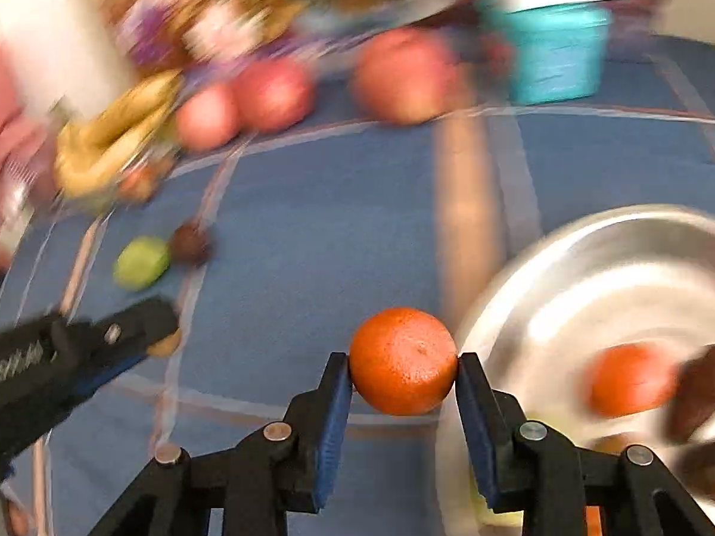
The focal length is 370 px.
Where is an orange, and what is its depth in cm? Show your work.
Location: (403, 355)
Edges: (349, 361), (457, 361)
Size in the image = 457 - 349 = 108 px
Real size ≈ 3.4 cm
Depth = focal length * real size / size in the image = 370 * 3.4 / 108 = 11.6 cm
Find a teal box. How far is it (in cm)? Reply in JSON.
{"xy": [558, 44], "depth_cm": 21.0}
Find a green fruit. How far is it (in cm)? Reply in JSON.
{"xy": [141, 264], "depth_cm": 24.2}
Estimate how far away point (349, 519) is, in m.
0.154
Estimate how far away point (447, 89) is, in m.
0.252
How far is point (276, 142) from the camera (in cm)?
30.1
